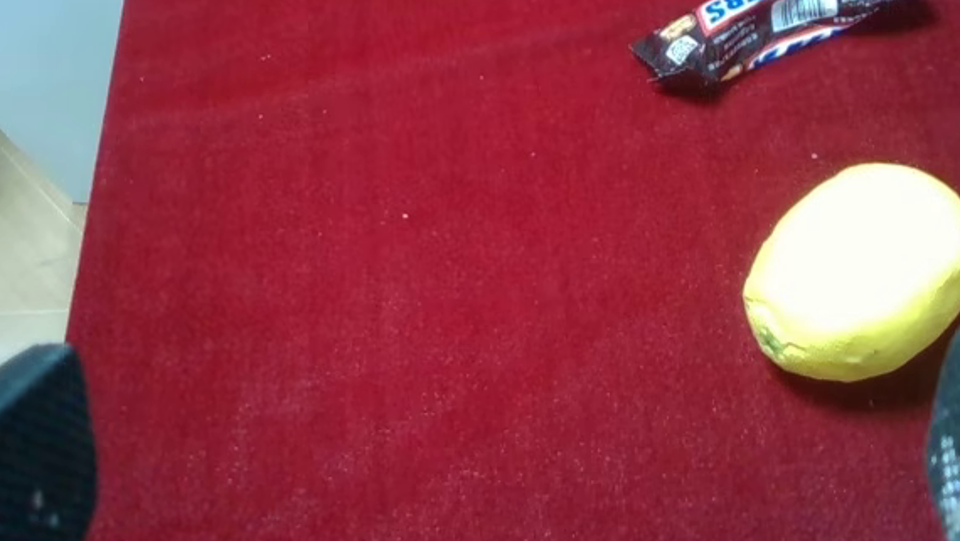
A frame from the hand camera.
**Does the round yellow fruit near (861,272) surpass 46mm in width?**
yes

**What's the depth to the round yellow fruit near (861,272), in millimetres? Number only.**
315

